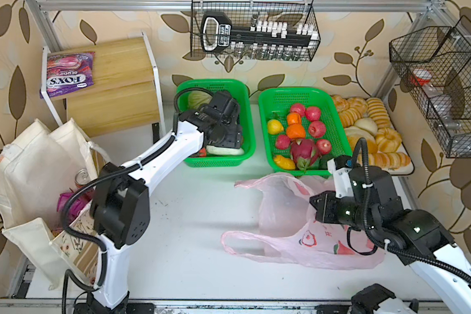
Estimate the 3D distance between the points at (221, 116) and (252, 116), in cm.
38.3
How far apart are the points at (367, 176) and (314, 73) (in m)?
0.709
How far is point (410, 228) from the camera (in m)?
0.490
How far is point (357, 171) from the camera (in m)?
0.578
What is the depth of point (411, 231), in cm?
48.4
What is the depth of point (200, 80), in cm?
116.0
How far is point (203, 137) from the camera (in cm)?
64.3
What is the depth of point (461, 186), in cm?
84.7
